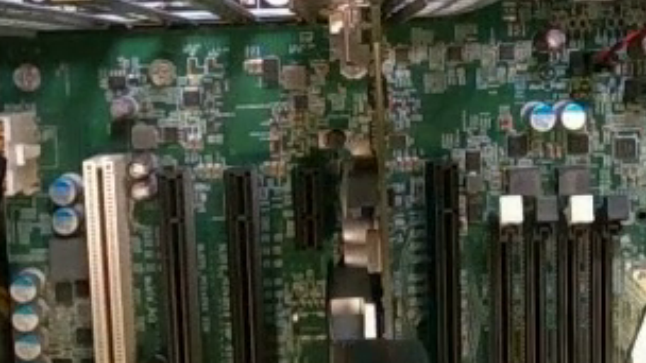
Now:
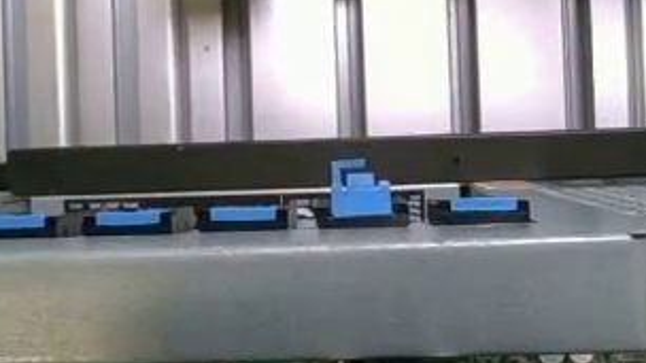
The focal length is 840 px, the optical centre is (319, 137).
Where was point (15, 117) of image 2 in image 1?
out of view
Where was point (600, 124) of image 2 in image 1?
out of view
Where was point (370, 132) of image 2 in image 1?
out of view
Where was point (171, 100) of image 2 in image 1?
out of view
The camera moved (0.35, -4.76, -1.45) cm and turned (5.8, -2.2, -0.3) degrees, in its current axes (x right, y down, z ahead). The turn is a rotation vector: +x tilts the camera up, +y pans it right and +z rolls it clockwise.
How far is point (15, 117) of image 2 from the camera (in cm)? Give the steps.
In image 1: out of view, so can't triangulate
Depth ≈ 29.4 cm
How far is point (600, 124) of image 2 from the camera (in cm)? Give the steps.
In image 1: out of view, so can't triangulate
Depth ≈ 28.8 cm
